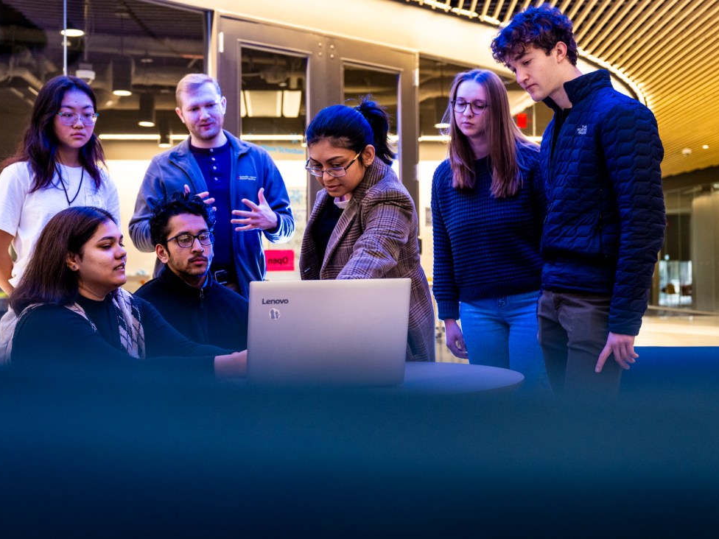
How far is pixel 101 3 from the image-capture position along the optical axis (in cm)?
561

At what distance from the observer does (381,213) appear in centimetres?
223

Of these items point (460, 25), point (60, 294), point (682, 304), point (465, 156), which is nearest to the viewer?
point (60, 294)

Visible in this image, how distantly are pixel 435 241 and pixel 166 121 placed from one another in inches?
134

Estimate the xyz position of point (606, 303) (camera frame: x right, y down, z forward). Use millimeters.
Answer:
(614, 85, 2016)

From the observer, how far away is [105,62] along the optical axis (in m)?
5.64

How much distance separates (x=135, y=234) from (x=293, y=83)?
351 cm

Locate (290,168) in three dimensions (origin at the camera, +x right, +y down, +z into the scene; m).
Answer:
(-0.53, -0.78, 6.29)

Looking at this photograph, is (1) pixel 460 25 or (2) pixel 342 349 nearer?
(2) pixel 342 349

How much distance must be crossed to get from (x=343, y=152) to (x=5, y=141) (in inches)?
154

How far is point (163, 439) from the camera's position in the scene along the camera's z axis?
0.52 metres

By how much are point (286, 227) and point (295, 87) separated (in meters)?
3.34

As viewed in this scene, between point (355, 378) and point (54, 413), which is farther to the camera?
point (355, 378)

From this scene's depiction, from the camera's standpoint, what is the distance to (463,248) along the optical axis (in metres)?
2.75

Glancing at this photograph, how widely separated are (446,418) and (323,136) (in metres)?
1.82

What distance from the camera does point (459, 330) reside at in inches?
112

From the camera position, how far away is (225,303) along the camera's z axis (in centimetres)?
283

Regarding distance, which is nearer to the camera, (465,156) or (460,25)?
(465,156)

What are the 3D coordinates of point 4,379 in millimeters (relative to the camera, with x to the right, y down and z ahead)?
(-233, 72, 533)

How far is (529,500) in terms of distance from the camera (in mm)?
504

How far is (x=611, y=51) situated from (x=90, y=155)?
26.0 ft

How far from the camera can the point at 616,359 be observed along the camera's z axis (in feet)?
6.29

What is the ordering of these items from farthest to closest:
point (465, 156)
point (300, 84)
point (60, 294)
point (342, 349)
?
point (300, 84)
point (465, 156)
point (60, 294)
point (342, 349)
